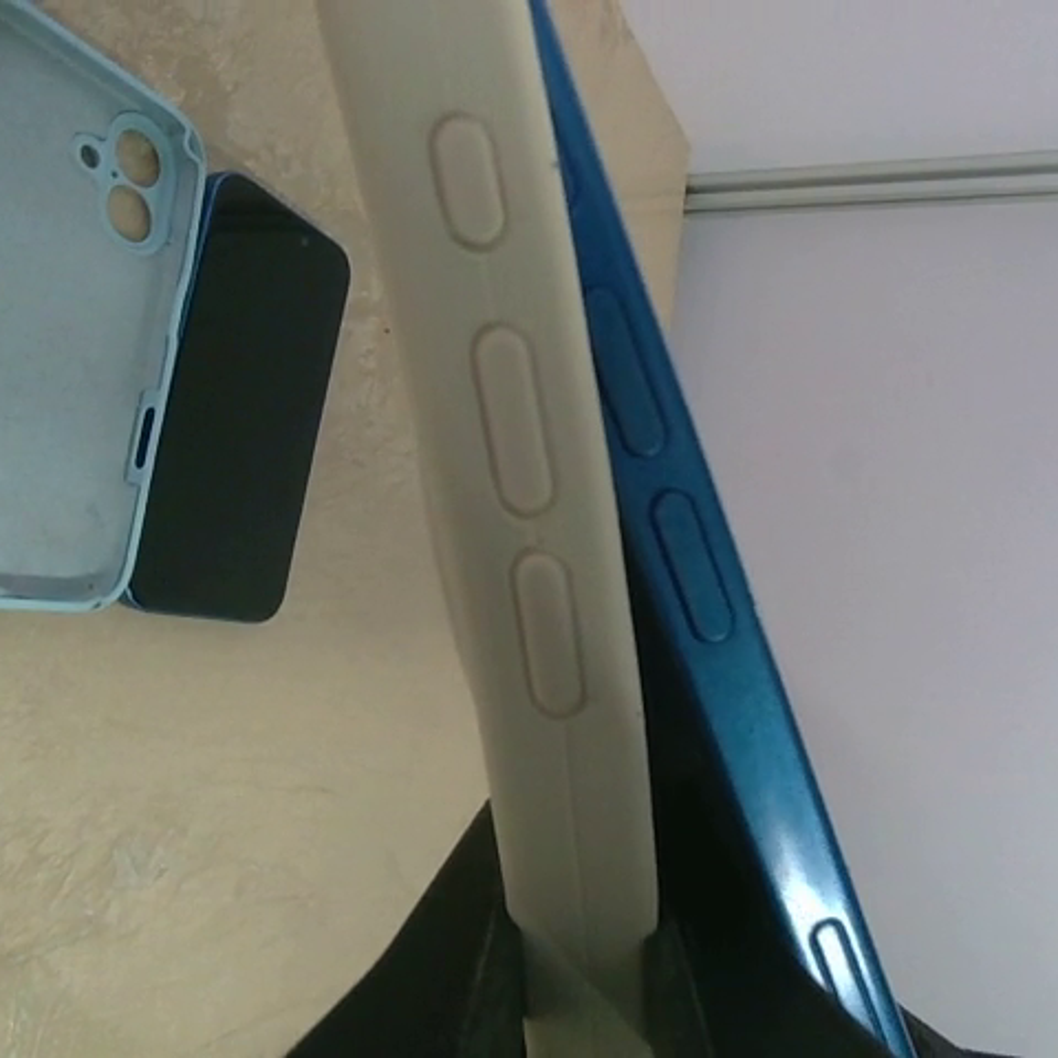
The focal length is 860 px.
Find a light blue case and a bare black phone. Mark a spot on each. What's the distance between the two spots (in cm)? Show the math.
Light blue case: pixel (23, 329), depth ≈ 22.6 cm
Bare black phone: pixel (232, 461), depth ≈ 29.1 cm
Offset across the image ≈ 4.2 cm
Depth offset = 29.1 − 22.6 = 6.5 cm
Straight-line distance = √(offset across the image² + depth offset²) = √(4.2² + 6.5²) = 7.7 cm
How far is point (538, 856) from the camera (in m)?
0.061
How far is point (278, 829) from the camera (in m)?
0.343
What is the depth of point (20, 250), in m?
0.223
